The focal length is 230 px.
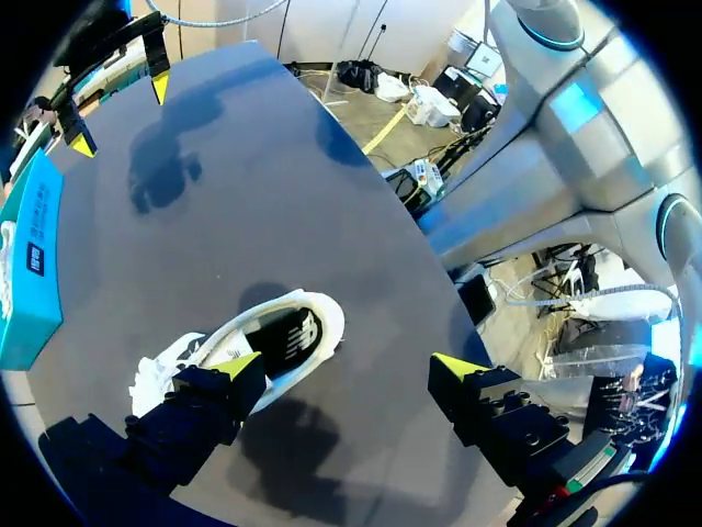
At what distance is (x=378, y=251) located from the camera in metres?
0.341

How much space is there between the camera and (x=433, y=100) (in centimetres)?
151.7

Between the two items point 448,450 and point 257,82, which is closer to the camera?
point 448,450

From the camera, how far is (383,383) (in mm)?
288

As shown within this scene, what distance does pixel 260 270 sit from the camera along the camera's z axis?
28.3 centimetres

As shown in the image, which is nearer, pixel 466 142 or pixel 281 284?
pixel 281 284

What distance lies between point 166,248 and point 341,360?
287 millimetres

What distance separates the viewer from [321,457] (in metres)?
0.234

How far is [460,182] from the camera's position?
0.612 meters

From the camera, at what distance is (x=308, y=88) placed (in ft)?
4.897

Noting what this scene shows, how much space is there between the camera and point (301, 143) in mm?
357

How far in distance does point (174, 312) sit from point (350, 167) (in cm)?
34.9

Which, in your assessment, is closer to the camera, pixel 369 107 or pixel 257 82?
pixel 257 82

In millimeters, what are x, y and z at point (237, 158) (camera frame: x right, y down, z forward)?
(-181, -179, 315)

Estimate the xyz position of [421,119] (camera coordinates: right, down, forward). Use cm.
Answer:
(64.1, -131.6, 166.1)

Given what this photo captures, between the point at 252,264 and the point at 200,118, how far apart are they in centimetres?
33.8

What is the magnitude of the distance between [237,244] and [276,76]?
452 mm

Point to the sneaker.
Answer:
(275, 342)
